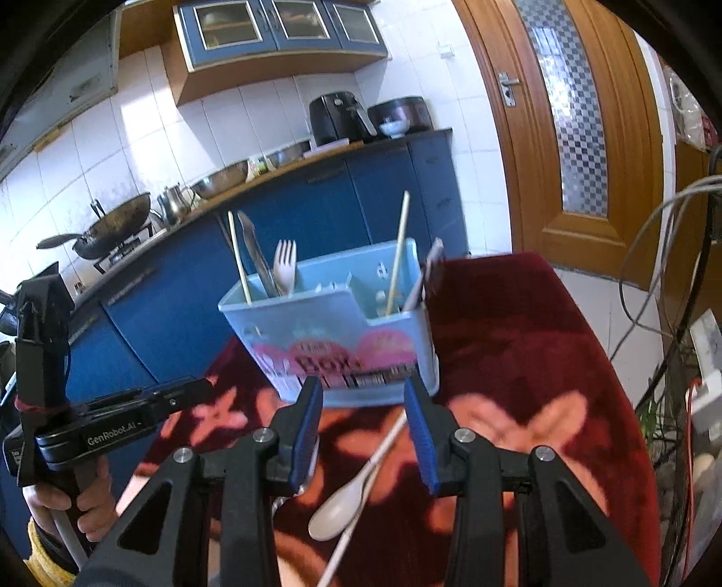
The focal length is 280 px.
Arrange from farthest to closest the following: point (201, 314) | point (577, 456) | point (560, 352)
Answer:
point (201, 314), point (560, 352), point (577, 456)

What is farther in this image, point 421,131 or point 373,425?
point 421,131

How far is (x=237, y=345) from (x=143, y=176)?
934mm

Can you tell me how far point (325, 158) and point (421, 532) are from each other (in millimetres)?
901

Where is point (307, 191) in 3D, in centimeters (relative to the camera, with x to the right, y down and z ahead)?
(-16.4, -37.3, 77.7)

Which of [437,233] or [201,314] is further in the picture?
[437,233]

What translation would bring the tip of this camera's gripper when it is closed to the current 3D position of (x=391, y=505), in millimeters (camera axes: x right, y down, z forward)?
(22, 111, 48)

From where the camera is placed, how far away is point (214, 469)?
6.7cm

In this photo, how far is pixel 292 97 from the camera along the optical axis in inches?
42.52

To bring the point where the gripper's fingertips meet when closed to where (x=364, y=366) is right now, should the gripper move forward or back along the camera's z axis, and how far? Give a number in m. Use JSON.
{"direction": "forward", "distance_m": 0.119}

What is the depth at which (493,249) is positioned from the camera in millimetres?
1497

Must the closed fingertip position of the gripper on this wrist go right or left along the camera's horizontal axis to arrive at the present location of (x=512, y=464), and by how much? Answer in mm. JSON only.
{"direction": "right", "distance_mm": 46}

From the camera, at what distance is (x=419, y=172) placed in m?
1.131

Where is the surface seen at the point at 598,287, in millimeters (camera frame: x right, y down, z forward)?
(1191, -131, 1014)

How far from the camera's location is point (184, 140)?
0.816 meters

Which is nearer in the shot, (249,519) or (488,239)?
(249,519)

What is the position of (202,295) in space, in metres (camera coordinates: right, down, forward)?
(-0.412, -0.046, 0.632)

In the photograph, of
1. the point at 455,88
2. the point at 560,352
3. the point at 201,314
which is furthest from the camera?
the point at 455,88

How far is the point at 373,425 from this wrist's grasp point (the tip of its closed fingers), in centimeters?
14.0

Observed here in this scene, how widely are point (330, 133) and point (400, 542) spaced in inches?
51.14

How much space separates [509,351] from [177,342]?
0.723 m

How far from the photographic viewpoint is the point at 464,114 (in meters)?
1.087

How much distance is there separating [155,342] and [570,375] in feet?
2.661

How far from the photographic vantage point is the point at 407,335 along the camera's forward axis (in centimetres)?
22.4

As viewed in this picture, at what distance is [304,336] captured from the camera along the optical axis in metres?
0.234

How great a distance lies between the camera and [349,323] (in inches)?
8.63

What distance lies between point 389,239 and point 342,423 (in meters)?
0.924
